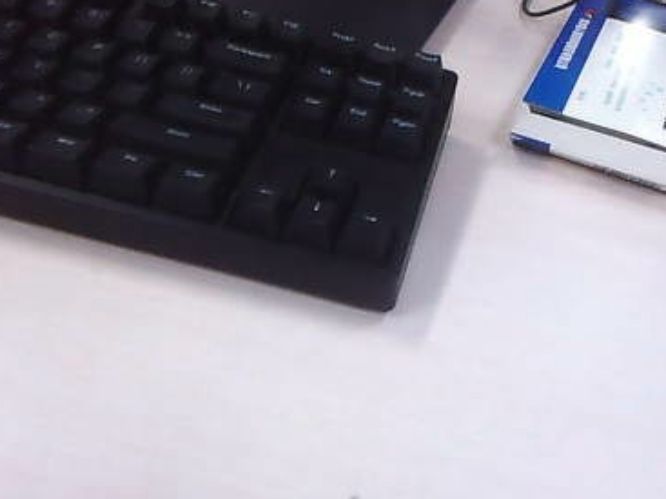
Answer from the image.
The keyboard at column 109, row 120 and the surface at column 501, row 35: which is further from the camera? the surface at column 501, row 35
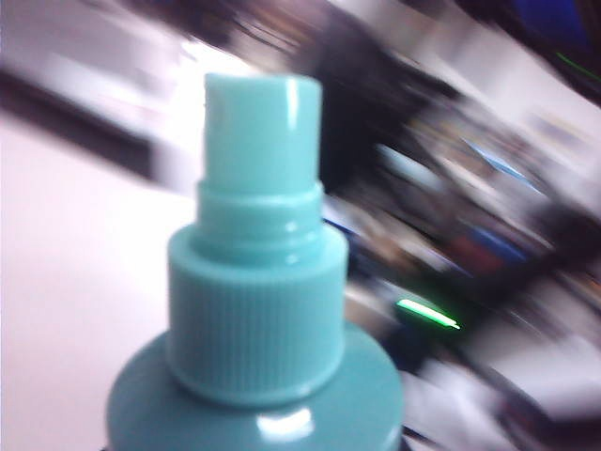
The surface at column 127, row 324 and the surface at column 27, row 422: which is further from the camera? the surface at column 127, row 324
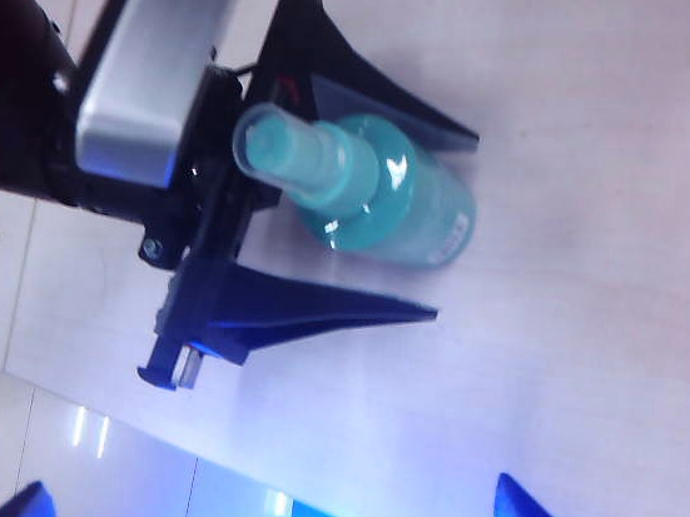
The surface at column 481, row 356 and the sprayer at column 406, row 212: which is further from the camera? the surface at column 481, row 356
